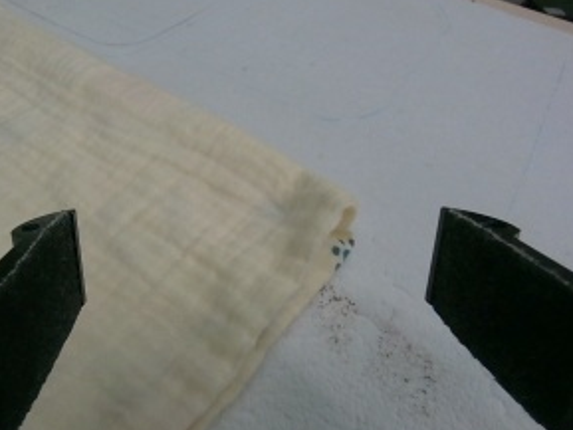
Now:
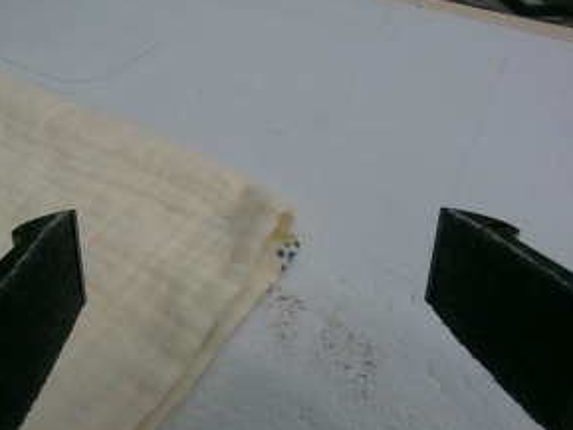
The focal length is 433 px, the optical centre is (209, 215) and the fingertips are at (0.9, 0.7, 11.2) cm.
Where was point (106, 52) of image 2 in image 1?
[145, 16]
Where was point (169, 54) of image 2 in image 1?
[212, 25]
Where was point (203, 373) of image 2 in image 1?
[253, 375]
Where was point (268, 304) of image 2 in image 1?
[320, 304]
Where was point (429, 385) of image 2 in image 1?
[492, 407]
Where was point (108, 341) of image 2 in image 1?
[151, 331]
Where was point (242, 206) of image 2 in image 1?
[297, 196]
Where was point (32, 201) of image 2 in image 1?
[67, 169]
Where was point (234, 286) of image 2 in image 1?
[293, 283]
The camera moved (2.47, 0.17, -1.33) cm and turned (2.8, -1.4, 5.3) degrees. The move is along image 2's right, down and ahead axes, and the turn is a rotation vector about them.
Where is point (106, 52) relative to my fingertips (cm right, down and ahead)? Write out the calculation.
Same point in image 1: (145, 16)
Lens distortion: small
With the camera's turn undone = (145, 16) rotated by (-2.8, 1.4, -5.3) degrees = (140, 48)
Parallax in x = 140 - 106 = 34 px
Pixels from centre = 140 - 209 = -69 px
Depth = (focal length * move right - pixels from centre * move ahead) / parallax = (433 * 2.47 - (-69) * (-1.33)) / 34 = (1069.51 - 91.77) / 34 = 977.74 / 34 = 28.8 cm
Right of the camera = (x - centre x) * depth / focal length = (106 - 209) * 28.8 / 433 = -6.9 cm
Down from the camera = (y - centre y) * depth / focal length = (52 - 215) * 28.8 / 433 = -10.8 cm
Offset = (right, down, depth) - fingertips = (-6.9, -10.8, 28.8) - (0.9, 0.7, 11.2) = (-7.8, -11.5, 17.6) cm
Between the fingers? no
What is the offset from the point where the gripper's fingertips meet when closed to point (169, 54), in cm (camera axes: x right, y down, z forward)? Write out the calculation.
Same point in image 1: (212, 25)
Lens distortion: small
With the camera's turn undone = (212, 25) rotated by (-2.8, 1.4, -5.3) degrees = (206, 50)
Parallax in x = 206 - 169 = 37 px
Pixels from centre = 206 - 209 = -3 px
Depth = (focal length * move right - pixels from centre * move ahead) / parallax = (433 * 2.47 - (-3) * (-1.33)) / 37 = (1069.51 - 3.99) / 37 = 1065.52 / 37 = 28.8 cm
Right of the camera = (x - centre x) * depth / focal length = (169 - 209) * 28.8 / 433 = -2.7 cm
Down from the camera = (y - centre y) * depth / focal length = (54 - 215) * 28.8 / 433 = -10.7 cm
Offset = (right, down, depth) - fingertips = (-2.7, -10.7, 28.8) - (0.9, 0.7, 11.2) = (-3.6, -11.4, 17.6) cm
Between the fingers? no
